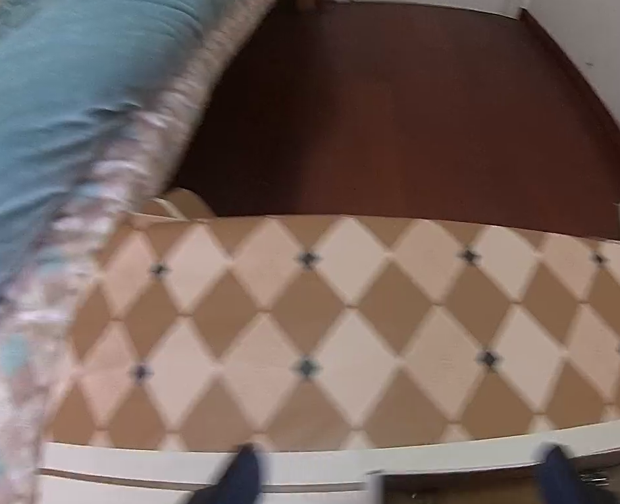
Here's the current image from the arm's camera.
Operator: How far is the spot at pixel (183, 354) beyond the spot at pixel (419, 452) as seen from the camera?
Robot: That's about 2.1 inches.
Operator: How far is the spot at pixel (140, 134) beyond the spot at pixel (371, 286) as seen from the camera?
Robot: That's about 5.9 inches.
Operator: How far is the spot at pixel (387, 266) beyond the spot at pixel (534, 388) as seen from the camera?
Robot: That's about 2.6 inches.
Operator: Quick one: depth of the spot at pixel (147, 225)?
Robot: 13.4 inches from the camera.
